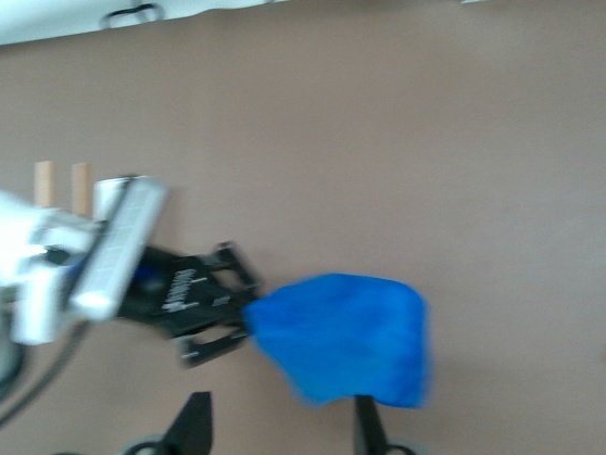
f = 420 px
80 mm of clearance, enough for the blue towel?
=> No.
